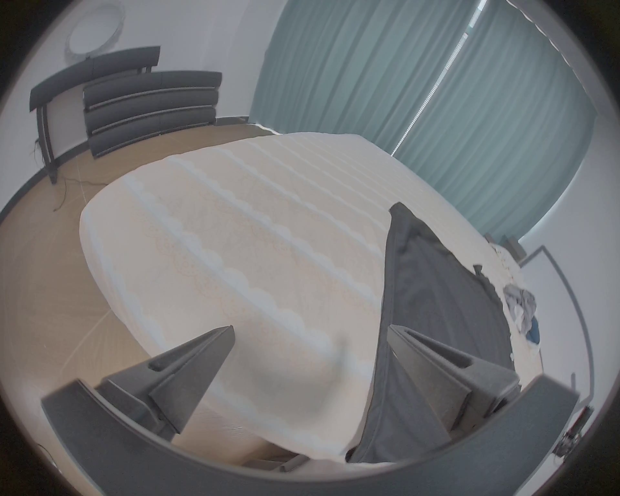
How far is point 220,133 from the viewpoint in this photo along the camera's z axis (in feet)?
4.410

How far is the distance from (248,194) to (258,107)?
7.118ft

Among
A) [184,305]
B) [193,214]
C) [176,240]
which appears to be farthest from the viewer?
[193,214]

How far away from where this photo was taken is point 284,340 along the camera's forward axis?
123mm

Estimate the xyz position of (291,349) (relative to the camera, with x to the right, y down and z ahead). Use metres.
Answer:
(-0.014, 0.080, 0.121)

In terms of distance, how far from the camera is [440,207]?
2.308ft

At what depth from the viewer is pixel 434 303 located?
216 millimetres

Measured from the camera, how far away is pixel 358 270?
0.203m

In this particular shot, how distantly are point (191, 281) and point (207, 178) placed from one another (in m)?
0.149

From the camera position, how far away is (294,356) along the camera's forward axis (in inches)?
4.66

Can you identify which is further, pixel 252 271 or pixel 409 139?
pixel 409 139

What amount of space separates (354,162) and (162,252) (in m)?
0.554

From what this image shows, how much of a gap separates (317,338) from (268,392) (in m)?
0.059

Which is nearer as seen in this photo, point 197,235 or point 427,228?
point 197,235

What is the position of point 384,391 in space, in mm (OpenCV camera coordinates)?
(67, 130, 115)

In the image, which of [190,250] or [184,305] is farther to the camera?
[190,250]

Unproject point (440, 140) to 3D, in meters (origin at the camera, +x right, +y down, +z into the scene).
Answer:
(1.103, -0.905, 1.033)

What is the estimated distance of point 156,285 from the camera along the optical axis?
0.350ft

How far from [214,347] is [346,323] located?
0.119 meters

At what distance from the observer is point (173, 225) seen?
14.1cm

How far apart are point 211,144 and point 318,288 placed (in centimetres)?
159.3

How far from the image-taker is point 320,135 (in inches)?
23.17

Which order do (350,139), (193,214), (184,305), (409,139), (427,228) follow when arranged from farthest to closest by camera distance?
(409,139) > (350,139) > (427,228) > (193,214) > (184,305)
